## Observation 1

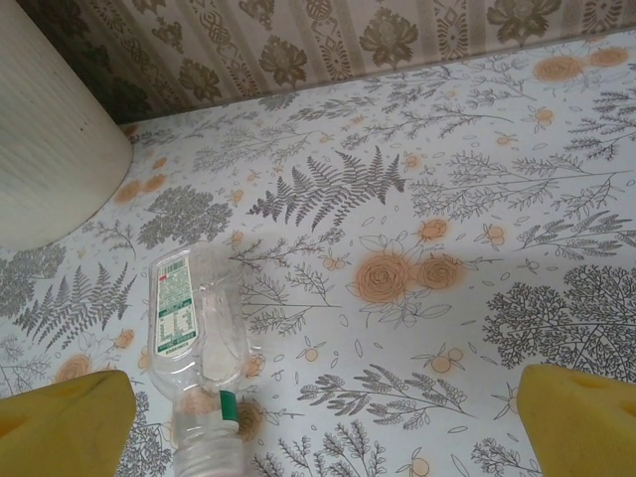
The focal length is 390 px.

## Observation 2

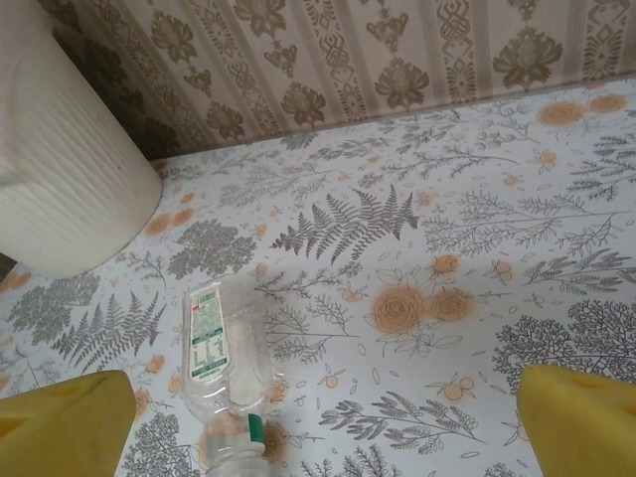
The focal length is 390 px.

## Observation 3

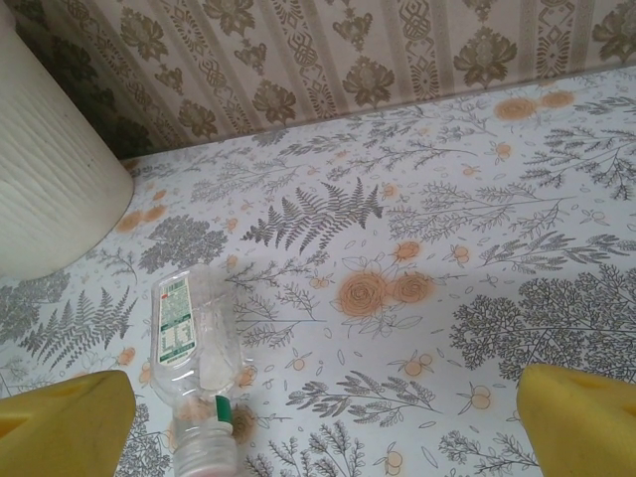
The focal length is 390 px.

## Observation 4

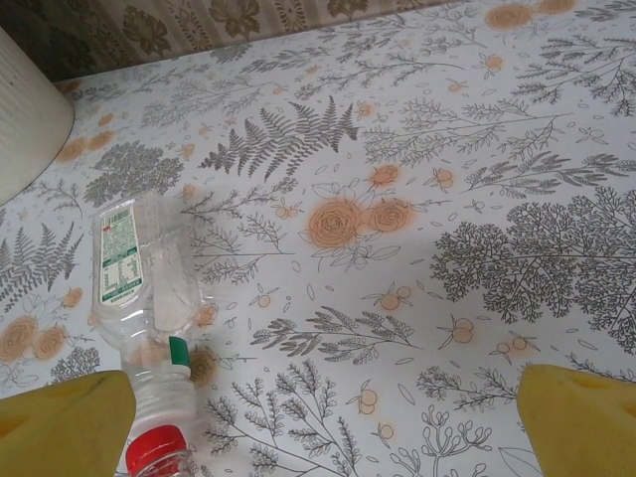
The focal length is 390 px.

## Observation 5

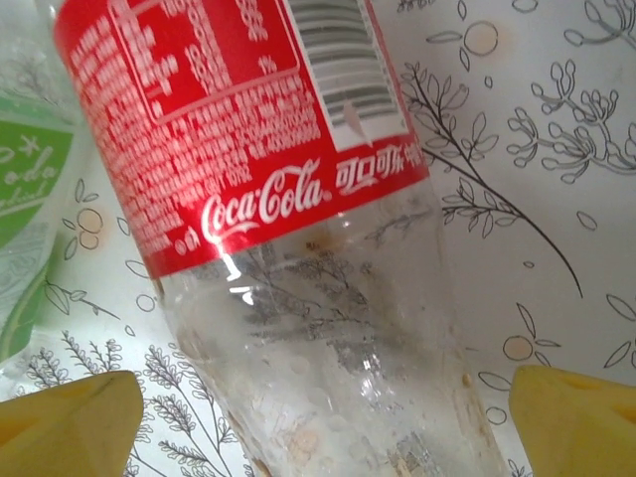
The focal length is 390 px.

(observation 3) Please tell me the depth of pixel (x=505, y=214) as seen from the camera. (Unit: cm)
33.2 centimeters.
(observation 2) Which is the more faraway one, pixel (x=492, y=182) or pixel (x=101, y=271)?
Pixel (x=101, y=271) is the farther one.
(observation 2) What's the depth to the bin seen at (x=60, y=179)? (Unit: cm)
Looks like 43.7 centimeters.
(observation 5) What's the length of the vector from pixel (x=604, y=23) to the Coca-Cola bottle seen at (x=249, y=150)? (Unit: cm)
I get 10.6 centimeters.
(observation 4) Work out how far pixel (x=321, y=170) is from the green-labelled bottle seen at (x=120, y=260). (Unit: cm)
The distance is about 16.8 centimeters.
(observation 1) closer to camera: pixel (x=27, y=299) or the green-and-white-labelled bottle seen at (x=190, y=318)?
The green-and-white-labelled bottle seen at (x=190, y=318) is in front.
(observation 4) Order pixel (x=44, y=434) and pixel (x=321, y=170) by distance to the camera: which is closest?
Pixel (x=44, y=434), I think.
